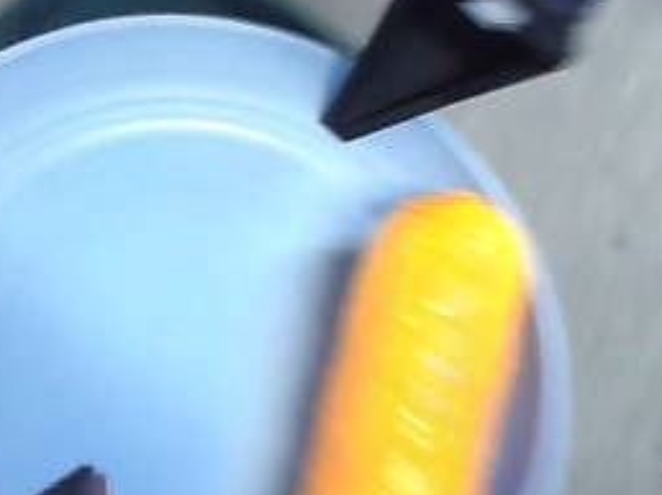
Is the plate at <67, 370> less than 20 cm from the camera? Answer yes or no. No
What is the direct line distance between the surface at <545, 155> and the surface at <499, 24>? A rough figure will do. Best guess: 18 cm.
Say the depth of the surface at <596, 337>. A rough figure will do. Approximately 47 cm.
